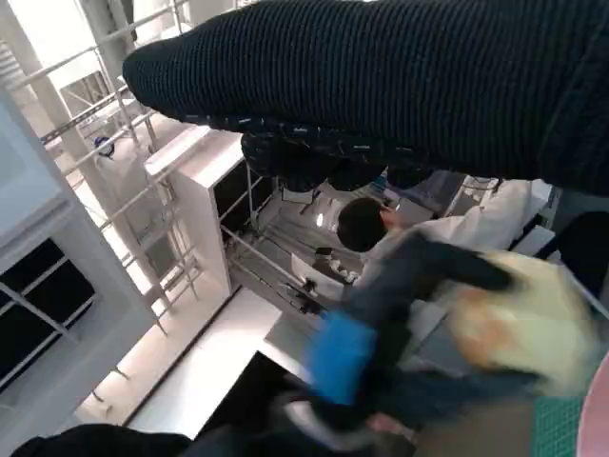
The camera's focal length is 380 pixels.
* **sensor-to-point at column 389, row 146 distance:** 0.093 meters.
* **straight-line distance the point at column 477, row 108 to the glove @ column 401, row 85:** 0.017 meters.
